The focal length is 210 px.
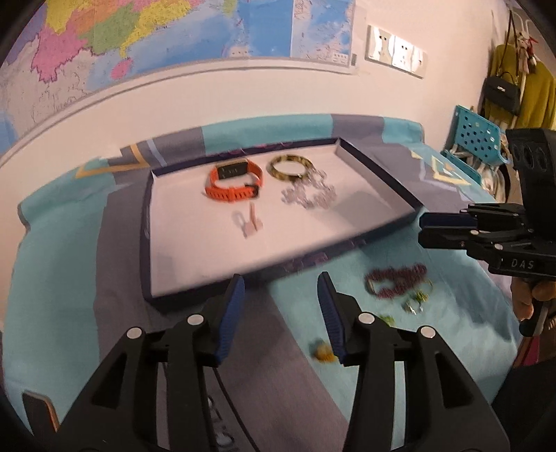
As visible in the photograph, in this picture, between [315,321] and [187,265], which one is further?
[187,265]

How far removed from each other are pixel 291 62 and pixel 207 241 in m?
0.327

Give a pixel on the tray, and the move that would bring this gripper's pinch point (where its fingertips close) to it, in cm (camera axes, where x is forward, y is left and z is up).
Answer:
(147, 222), offset (5.5, 13.3, 3.6)

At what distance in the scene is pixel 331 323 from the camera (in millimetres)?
86

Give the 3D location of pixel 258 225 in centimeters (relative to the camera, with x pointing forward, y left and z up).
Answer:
(22.0, 2.2, -0.2)

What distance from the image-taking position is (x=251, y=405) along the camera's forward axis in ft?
0.345

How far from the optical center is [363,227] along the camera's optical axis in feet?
0.749

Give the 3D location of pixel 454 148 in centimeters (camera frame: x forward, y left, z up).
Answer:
(64.5, -74.6, 32.2)

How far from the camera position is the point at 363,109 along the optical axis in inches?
16.59

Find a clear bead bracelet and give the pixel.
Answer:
(309, 194)

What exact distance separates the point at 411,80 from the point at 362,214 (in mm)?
490

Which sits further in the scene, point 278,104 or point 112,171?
point 278,104

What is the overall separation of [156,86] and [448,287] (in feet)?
1.540

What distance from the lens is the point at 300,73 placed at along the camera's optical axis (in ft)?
1.038

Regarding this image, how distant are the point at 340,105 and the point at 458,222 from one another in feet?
1.171

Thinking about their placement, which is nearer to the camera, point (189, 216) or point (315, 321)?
point (315, 321)

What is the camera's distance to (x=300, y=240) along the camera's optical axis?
21.0 cm

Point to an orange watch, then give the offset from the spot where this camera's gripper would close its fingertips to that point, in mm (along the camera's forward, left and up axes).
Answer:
(235, 180), offset (140, 58, 91)

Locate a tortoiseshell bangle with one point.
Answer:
(289, 167)

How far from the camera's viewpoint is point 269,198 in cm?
25.2

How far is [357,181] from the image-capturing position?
0.294 m
